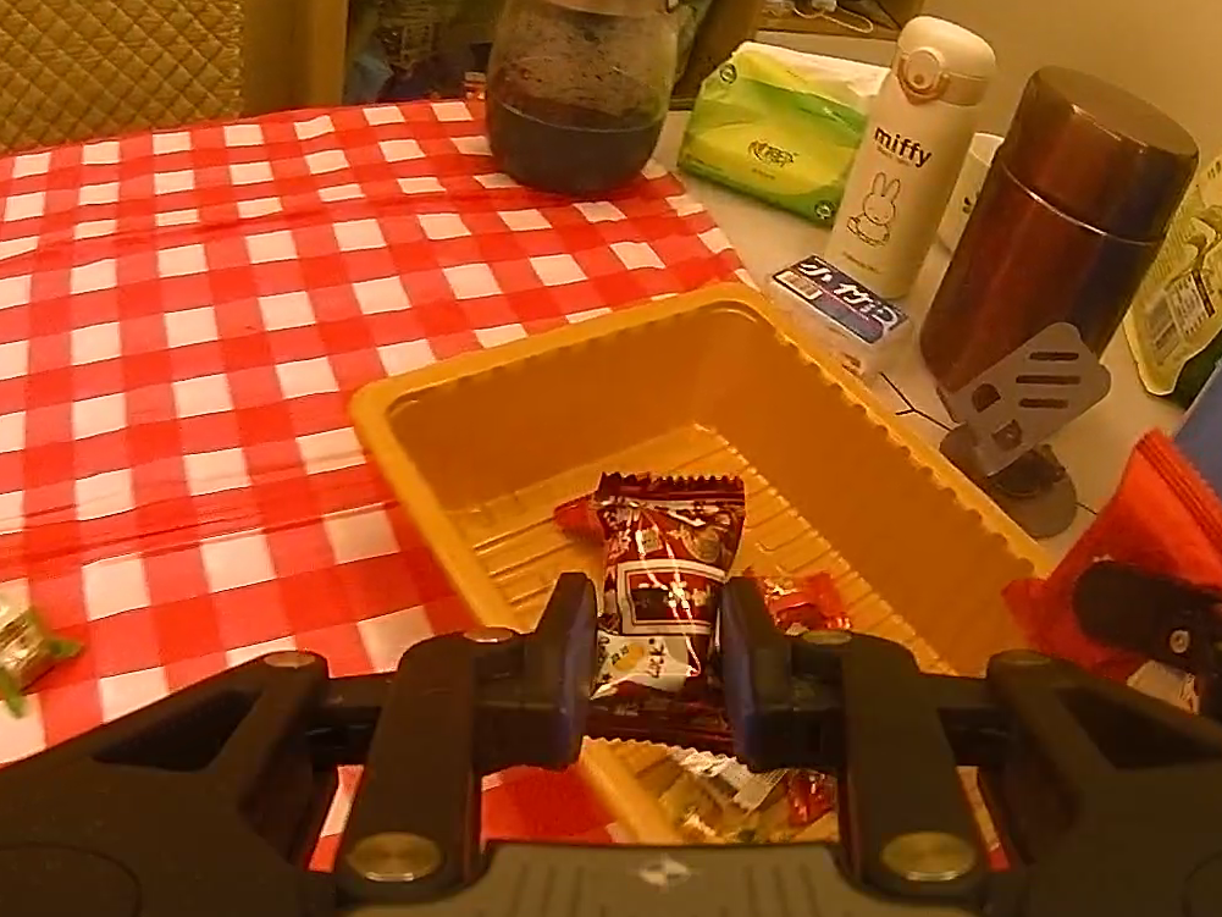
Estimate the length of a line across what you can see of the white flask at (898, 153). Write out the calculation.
Physical size ≈ 6.4 cm
Edges: (863, 141), (959, 175)
Size in pixels = √((959 − 863)² + (175 − 141)²) = 102 px
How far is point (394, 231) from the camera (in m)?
0.537
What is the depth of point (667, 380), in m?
0.440
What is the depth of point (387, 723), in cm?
8.1
